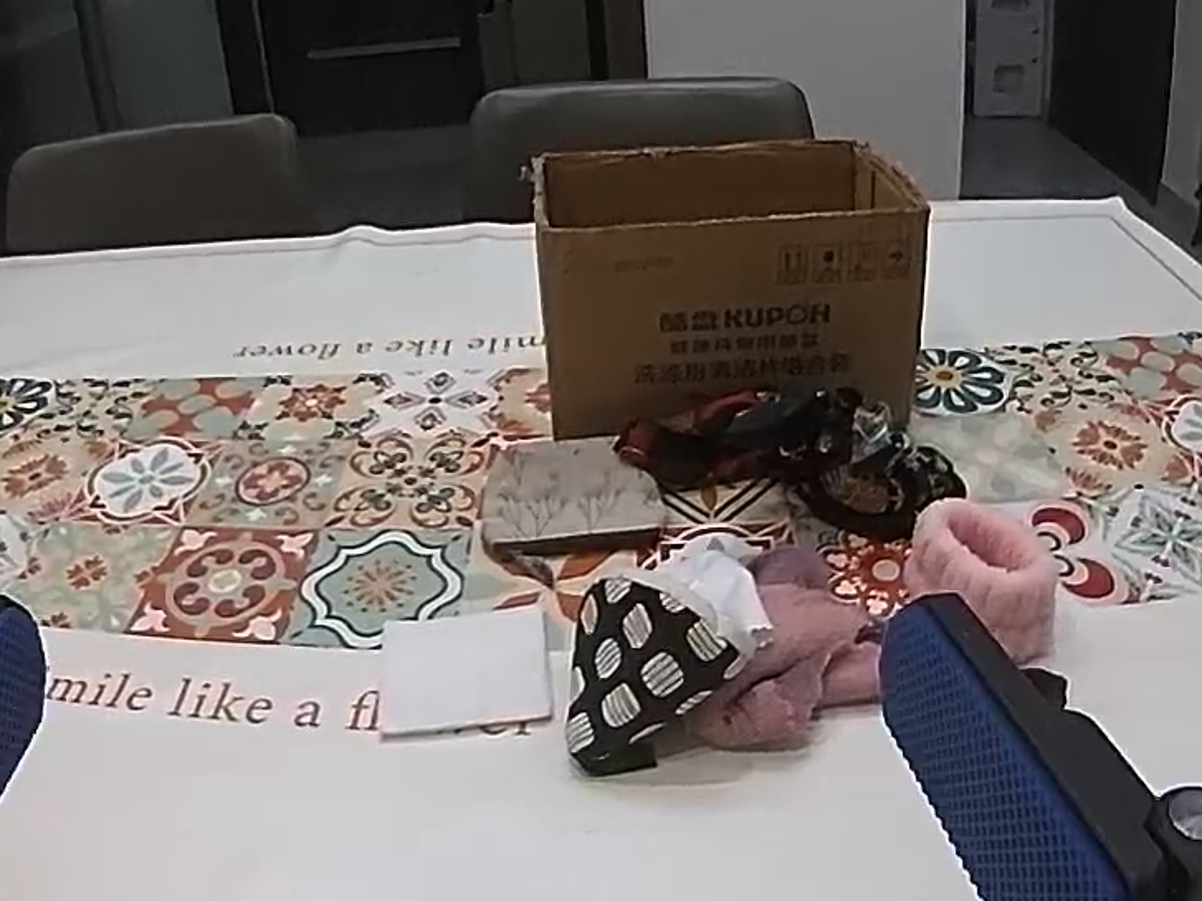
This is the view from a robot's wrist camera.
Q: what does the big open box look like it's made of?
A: it looks like it's made of brown cardboard.
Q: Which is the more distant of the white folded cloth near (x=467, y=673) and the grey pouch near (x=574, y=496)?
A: The grey pouch.
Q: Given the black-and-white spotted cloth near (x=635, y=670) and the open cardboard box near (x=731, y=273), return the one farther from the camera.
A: The open cardboard box.
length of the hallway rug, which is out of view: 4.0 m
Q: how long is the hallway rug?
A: 4.0 m
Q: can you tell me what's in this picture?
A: an open box stands on a table with several soft, cloth-like items in front of it, some chairs behind, and blue gripper fingers at the edges.
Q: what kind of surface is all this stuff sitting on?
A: it's sitting on a table covered with a white tablecloth that has a colourful tile pattern across it.
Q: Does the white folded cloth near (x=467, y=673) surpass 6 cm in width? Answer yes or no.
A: Yes.
